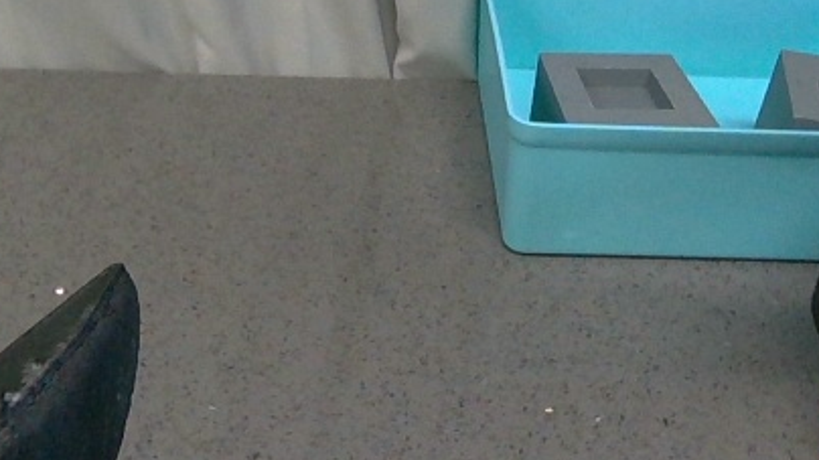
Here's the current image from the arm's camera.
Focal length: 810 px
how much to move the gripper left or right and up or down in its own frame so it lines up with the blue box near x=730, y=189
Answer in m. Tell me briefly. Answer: You'd move 0.180 meters right and 0.183 meters down.
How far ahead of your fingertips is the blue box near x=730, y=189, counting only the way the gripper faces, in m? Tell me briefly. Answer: About 0.295 meters along the axis.
